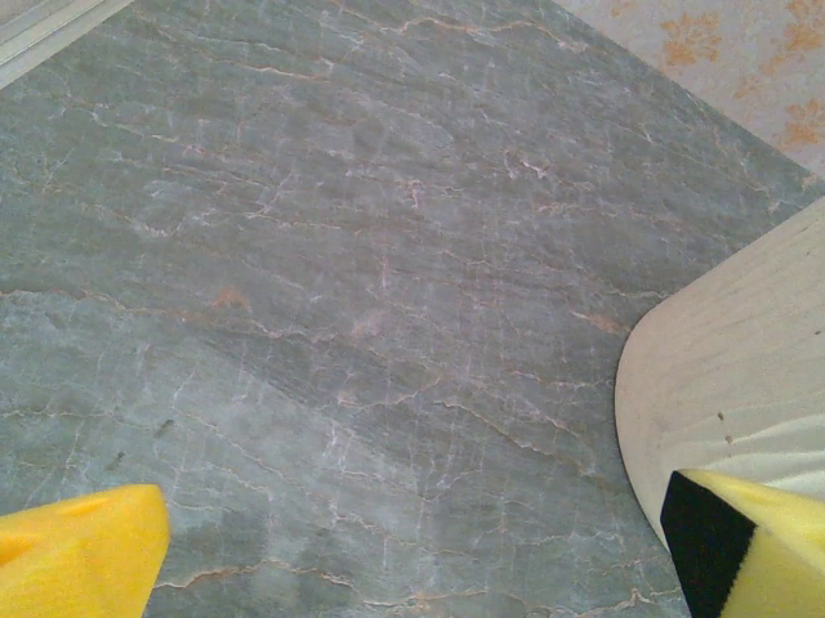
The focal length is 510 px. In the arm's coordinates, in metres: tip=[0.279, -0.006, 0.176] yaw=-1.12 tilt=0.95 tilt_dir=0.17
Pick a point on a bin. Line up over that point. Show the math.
Bin: pixel (735, 348)
Going straight down, the gripper lands at: (292, 529)
Error right in the picture ≈ 0.186 m
Error up in the picture ≈ 0.076 m
Picture right, in the arm's axes = (cos(yaw), sin(yaw)) = (cos(-1.12), sin(-1.12)) = (0.436, -0.900)
Picture up, in the arm's axes = (-sin(yaw), cos(yaw)) = (0.900, 0.436)
Move = error right × picture right + error up × picture up = 0.186 × (0.436, -0.900) + 0.076 × (0.900, 0.436) = (0.149, -0.134) m
Goal = tip + move = (0.279, -0.006) + (0.149, -0.134) = (0.428, -0.140) m
Length of the move = √(0.149² + (-0.134)²) = 0.200 m
Already lined up (within 0.02 m)? 0.200 ≥ 0.02, so no
